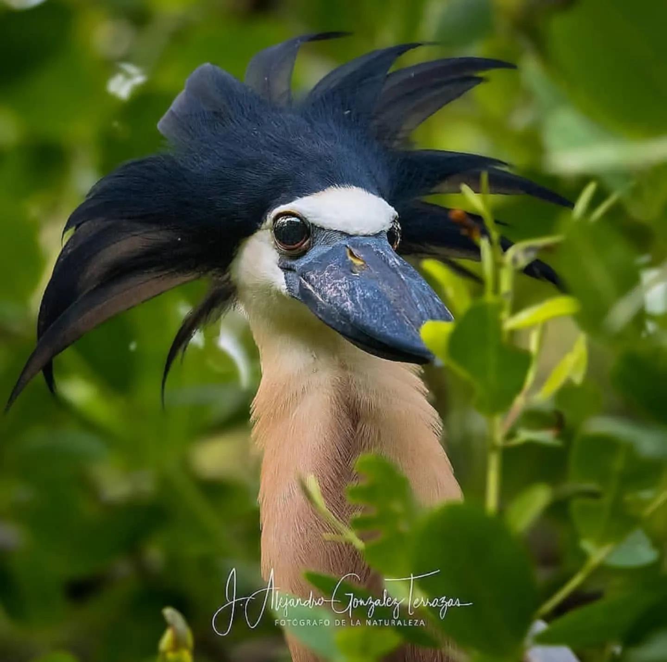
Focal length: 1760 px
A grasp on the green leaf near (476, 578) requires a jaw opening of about 1.4 inches.
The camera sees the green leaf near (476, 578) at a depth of 23.2 inches.
